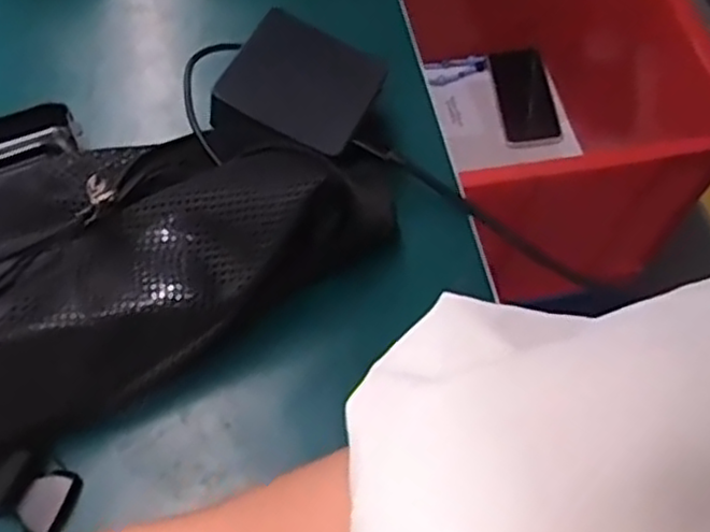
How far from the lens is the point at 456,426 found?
200 millimetres

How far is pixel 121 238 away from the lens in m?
0.342

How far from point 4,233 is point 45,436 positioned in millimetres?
97

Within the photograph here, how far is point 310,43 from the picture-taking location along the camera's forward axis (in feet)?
1.367

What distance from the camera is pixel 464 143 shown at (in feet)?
3.474

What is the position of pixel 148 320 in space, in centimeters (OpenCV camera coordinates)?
(-9.6, 2.5, 34.5)

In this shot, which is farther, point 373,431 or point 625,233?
point 625,233

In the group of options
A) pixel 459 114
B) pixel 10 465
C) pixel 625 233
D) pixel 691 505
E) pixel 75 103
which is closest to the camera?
pixel 691 505

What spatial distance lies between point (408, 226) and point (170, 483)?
0.180 metres

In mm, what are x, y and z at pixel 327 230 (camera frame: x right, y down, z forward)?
(-14, -18, 374)

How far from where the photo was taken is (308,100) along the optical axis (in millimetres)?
405

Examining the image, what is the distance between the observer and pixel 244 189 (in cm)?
34.6

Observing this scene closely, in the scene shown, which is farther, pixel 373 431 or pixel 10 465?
pixel 10 465

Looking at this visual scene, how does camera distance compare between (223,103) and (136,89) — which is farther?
(136,89)

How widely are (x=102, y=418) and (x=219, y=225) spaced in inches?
4.41

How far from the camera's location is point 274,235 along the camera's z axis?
346 millimetres

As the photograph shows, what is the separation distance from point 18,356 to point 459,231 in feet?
0.769

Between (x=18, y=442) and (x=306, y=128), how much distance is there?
209 millimetres

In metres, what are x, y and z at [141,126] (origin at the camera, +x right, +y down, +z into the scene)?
(-0.151, -0.099, 0.524)

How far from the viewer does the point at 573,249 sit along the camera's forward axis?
90.3cm

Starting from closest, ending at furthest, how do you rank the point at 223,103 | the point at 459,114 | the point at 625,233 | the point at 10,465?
the point at 10,465, the point at 223,103, the point at 625,233, the point at 459,114

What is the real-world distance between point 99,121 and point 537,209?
1.715ft

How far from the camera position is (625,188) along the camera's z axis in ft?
2.696
